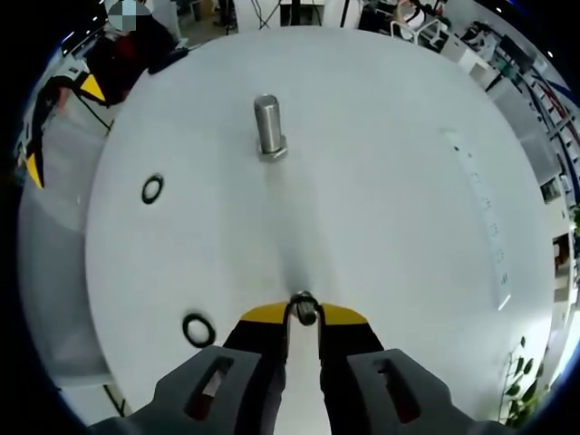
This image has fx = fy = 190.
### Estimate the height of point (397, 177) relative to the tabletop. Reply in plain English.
Point (397, 177) is 0.000 metres above the tabletop.

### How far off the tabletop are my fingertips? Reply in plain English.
To bring its tips level with the tabletop, the hand must descend 0.023 metres.

